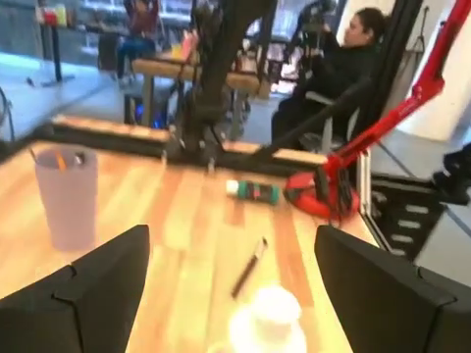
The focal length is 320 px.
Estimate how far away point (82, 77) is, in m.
4.731
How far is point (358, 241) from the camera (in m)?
0.092
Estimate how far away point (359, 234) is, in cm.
56.3
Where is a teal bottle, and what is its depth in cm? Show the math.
Pixel: (256, 192)
Edges: (226, 187), (279, 195)
Span in pixels = sqrt((279 - 226)**2 + (195 - 187)**2) = 54 px
Physical span ~ 10.4 cm
Distance from the camera = focal length * physical span / span in pixels = 320 * 10.4 / 54 = 61.6 cm
